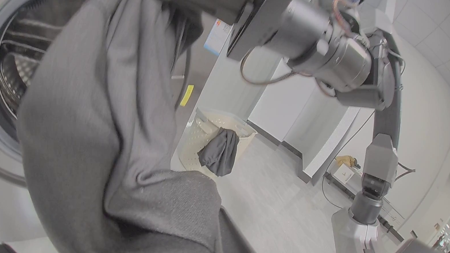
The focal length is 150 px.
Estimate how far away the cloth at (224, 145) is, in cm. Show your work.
Physical size ≈ 22.0 cm
Edges: (209, 170), (233, 131)
Size in the image = √((233 − 209)² + (170 − 131)²) = 46 px
Depth = focal length × physical size ÷ size in the image = 150 × 22.0 ÷ 46 = 71.7 cm
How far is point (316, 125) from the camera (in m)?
2.098
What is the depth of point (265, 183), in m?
1.125
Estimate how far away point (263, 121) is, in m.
2.406
